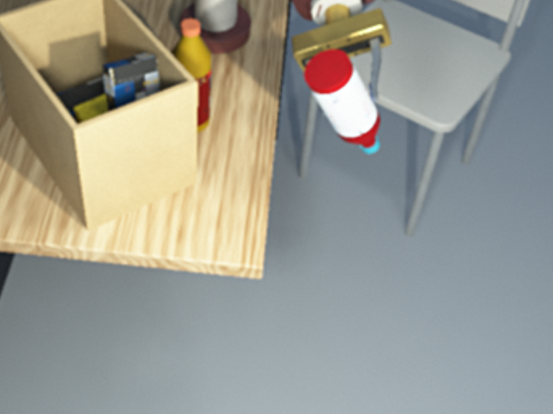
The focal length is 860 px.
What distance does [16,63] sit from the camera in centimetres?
129.5

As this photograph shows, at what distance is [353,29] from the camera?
4.400 ft

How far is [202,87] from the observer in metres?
1.428

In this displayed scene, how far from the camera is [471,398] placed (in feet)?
7.398

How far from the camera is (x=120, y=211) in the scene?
53.24 inches

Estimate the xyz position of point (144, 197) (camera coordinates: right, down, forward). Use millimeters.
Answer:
(-211, -16, 1365)

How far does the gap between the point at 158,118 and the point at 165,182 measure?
0.146m

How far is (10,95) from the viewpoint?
1.420 m

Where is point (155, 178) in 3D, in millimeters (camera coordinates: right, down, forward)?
(-191, -46, 1349)

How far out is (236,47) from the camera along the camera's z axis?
1.648 metres

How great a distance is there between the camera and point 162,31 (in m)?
1.682

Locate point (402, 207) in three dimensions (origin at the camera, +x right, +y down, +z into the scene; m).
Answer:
(0.385, -0.001, 2.672)

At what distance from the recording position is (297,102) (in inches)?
116.30
